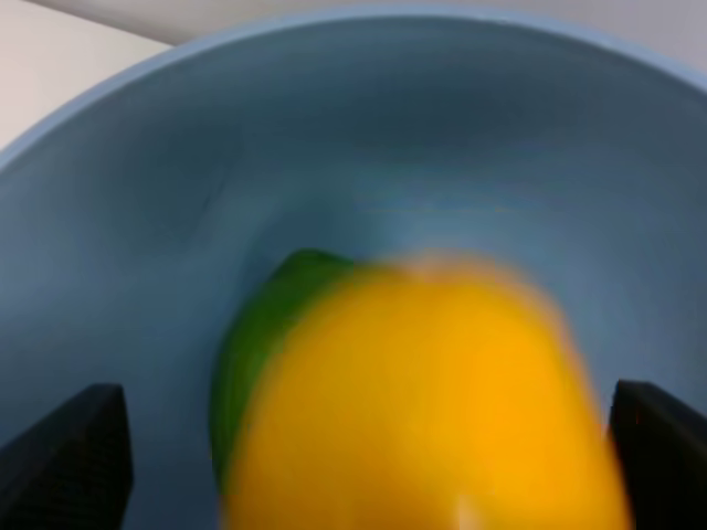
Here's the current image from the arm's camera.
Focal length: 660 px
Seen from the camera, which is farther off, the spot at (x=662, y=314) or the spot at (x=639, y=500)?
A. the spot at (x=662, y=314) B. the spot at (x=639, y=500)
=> A
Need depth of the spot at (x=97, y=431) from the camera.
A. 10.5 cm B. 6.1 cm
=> A
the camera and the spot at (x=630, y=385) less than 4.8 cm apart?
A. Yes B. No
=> B
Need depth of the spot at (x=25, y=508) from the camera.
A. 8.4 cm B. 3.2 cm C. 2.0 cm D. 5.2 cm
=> A
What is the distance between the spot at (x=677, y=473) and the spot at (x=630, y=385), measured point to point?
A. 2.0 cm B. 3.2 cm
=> A
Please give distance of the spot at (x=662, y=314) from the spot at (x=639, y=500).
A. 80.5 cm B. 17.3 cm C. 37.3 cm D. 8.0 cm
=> D
